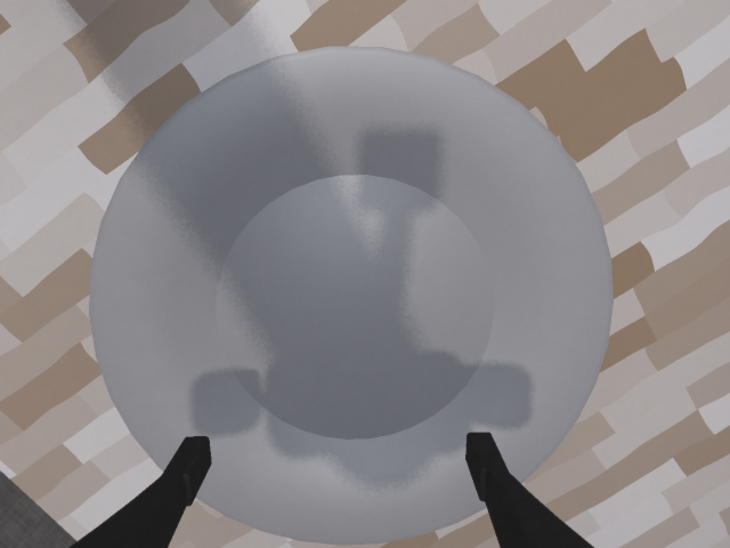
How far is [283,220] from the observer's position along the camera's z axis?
233 millimetres

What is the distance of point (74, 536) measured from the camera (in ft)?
0.91

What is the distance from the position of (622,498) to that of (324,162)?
27.3 centimetres

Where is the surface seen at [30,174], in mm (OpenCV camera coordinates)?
(-164, -49, 225)

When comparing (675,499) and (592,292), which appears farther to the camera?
(675,499)

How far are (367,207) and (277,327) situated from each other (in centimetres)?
8.0

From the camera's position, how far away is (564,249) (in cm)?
23.0

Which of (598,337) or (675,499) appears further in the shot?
(675,499)

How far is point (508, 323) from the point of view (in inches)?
9.80

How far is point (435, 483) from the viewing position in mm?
261

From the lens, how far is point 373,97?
209 millimetres

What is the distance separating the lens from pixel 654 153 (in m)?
0.24

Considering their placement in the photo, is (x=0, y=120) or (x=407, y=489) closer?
(x=0, y=120)

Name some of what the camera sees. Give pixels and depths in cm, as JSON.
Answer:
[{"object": "plate", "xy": [350, 291], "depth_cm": 24.3}]

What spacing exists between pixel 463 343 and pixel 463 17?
16.3 cm

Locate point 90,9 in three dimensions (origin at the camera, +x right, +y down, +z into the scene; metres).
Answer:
(-0.125, -0.121, 0.210)

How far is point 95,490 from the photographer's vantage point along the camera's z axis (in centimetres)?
26.9

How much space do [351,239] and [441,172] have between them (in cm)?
5.6
